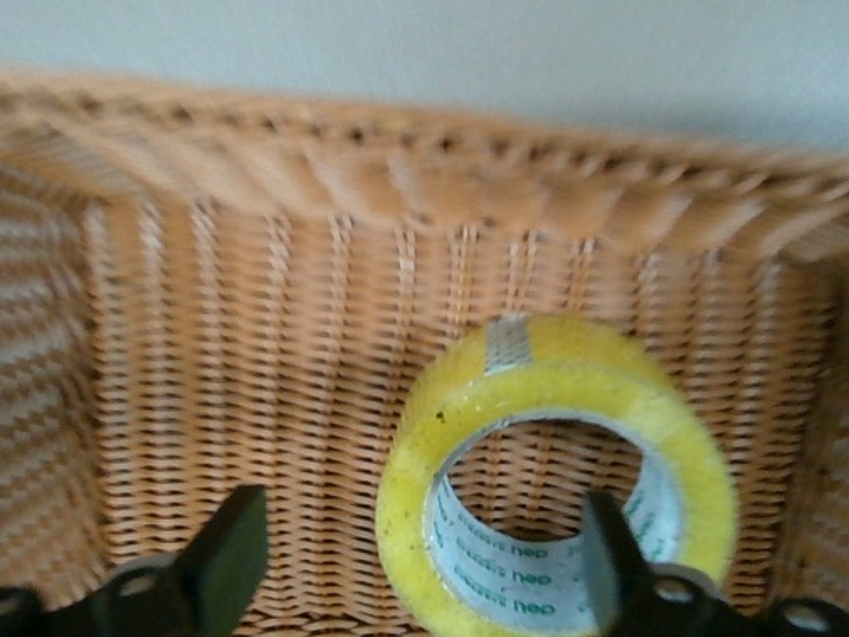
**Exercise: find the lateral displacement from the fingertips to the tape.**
right by 2.3 centimeters

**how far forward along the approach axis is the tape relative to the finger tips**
5.3 centimeters

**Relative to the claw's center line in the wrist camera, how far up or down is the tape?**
down by 4.8 centimeters

